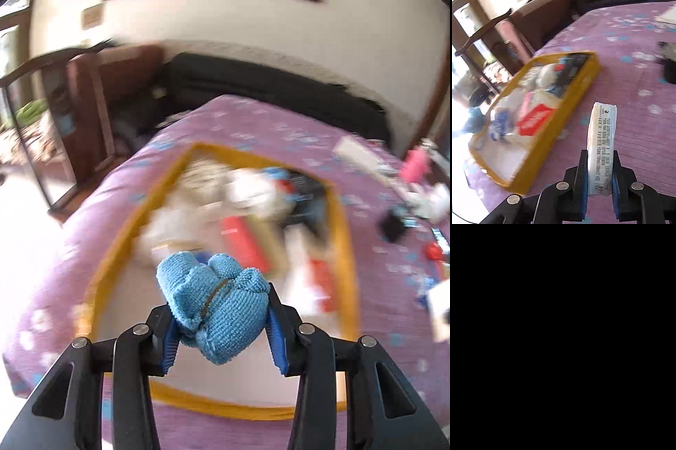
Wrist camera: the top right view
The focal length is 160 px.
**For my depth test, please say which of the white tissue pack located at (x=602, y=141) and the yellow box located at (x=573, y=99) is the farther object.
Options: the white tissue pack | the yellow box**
the yellow box

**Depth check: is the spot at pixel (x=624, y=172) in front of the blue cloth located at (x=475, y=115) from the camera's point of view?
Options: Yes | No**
Yes

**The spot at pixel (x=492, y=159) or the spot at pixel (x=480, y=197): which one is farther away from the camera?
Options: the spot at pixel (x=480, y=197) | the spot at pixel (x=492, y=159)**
the spot at pixel (x=492, y=159)

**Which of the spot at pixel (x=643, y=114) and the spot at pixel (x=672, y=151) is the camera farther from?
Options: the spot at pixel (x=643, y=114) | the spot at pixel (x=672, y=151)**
the spot at pixel (x=643, y=114)

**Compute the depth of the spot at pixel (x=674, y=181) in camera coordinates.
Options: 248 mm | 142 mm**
142 mm

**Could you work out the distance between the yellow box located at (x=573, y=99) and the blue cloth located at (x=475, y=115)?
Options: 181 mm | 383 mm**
181 mm

